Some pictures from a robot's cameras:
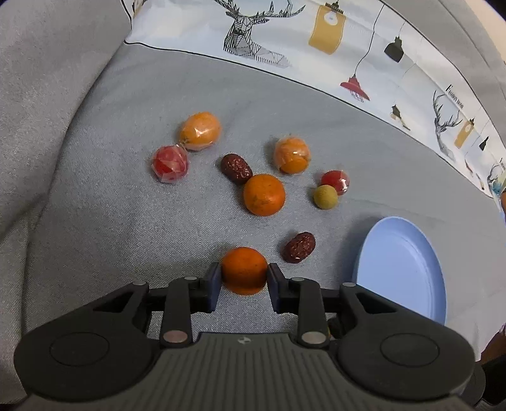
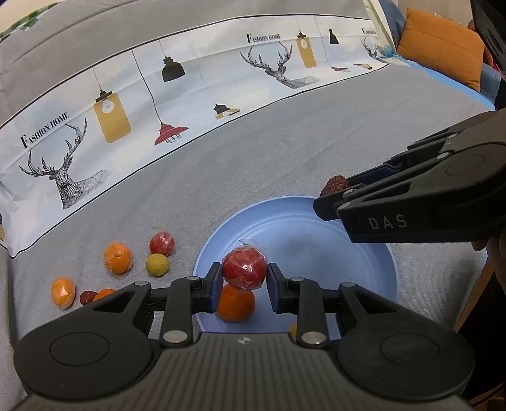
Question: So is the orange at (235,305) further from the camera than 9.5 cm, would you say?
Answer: Yes.

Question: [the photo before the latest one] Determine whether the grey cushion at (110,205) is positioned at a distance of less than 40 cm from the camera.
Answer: Yes.

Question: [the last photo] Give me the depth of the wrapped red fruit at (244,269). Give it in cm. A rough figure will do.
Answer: The wrapped red fruit at (244,269) sits about 14 cm away.

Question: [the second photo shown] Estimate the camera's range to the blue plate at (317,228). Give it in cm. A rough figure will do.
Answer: Depth: 26 cm.

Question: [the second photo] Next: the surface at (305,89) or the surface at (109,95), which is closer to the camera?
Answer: Should be the surface at (109,95).

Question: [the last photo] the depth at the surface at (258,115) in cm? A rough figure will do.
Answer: The depth is 47 cm.

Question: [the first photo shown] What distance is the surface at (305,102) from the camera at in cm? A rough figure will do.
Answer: That's 32 cm.

